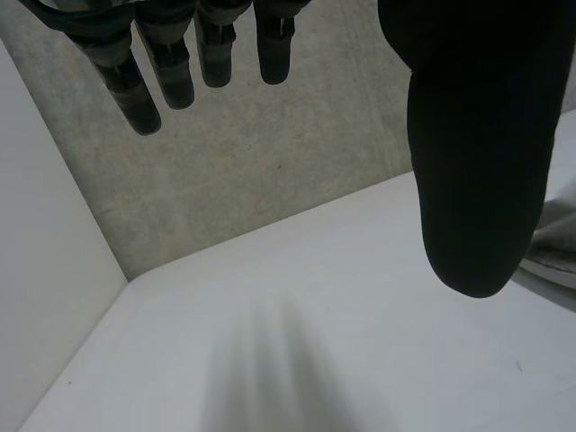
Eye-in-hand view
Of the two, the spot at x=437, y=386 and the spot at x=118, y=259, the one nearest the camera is the spot at x=437, y=386.
